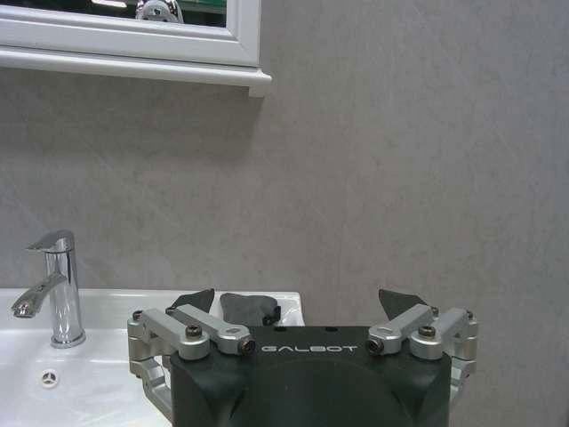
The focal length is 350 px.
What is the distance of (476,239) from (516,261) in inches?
4.39

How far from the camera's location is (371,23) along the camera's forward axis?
607mm

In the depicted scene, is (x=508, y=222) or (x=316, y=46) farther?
(x=508, y=222)

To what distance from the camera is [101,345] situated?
1.890ft

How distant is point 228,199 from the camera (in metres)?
0.633

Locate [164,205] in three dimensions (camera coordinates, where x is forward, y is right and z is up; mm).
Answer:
(621, -205, 20)

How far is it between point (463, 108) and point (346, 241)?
0.339m

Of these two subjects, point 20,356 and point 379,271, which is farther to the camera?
point 379,271

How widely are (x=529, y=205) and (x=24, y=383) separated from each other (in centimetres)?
96.1

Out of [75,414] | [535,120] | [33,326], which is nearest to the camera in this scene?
[75,414]

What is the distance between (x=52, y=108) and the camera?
0.572m

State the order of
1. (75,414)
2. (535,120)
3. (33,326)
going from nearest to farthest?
(75,414), (33,326), (535,120)

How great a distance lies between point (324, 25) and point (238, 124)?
0.749ft

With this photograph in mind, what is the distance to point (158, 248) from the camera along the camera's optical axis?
0.635 m

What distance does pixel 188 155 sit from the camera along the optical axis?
2.002 feet

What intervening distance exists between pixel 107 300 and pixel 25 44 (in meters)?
0.415

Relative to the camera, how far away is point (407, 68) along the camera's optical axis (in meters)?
0.628

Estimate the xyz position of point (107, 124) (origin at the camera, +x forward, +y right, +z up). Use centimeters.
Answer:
(58.6, -29.2, 15.8)

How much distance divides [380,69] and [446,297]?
47.8cm

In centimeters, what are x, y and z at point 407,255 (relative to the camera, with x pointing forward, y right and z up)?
(69.3, 26.1, -8.0)

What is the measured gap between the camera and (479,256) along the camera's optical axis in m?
0.709

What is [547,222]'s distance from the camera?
0.712 metres

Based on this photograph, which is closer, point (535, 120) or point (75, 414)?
point (75, 414)
